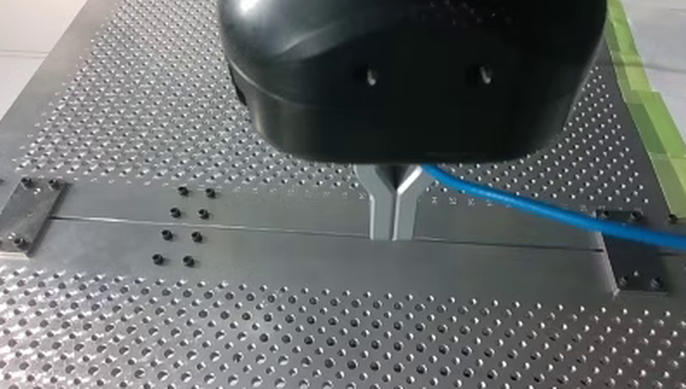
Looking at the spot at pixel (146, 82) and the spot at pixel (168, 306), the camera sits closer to the spot at pixel (168, 306).
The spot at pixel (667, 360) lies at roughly 453 millimetres from the camera.
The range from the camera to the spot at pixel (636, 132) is 646 millimetres.
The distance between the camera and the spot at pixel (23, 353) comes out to 461 millimetres.
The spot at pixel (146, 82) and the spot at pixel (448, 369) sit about 531 millimetres from each other.
